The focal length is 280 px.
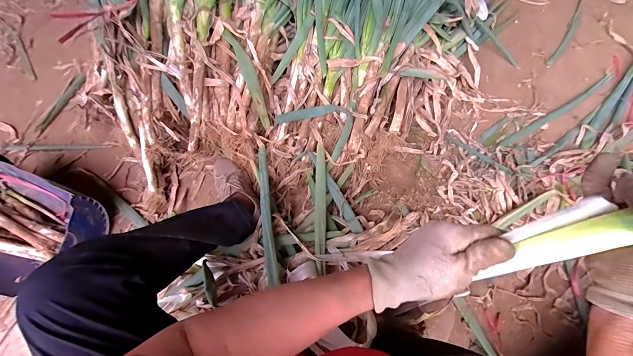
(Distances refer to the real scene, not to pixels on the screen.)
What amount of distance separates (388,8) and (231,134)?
22.12 inches

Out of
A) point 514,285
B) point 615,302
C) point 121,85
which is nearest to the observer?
point 615,302

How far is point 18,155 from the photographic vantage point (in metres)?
0.971

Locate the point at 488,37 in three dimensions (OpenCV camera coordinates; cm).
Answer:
(57.5, -47.1, 92.3)

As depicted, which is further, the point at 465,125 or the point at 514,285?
the point at 465,125

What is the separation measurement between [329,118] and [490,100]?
50.8 cm

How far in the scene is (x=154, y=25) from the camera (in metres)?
0.712

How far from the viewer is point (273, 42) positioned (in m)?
0.792

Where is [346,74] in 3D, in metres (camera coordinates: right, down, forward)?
(0.085, -0.292, 0.778)

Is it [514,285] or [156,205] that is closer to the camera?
[514,285]

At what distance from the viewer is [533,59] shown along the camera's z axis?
906 mm

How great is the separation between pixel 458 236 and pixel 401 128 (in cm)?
52.6

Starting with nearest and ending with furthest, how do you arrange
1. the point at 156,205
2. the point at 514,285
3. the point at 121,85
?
the point at 514,285 < the point at 121,85 < the point at 156,205

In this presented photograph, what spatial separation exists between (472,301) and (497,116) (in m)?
0.538

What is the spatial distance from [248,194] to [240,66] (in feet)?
1.104

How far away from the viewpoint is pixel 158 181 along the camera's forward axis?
0.757 m

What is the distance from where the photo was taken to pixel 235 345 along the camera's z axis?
253mm

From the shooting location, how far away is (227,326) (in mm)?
264

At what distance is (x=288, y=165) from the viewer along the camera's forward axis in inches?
30.31

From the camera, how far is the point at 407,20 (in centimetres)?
77.6

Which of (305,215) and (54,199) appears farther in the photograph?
(54,199)

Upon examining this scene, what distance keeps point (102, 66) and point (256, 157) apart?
45.3 centimetres

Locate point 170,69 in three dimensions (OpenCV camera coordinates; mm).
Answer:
(-364, -270, 686)
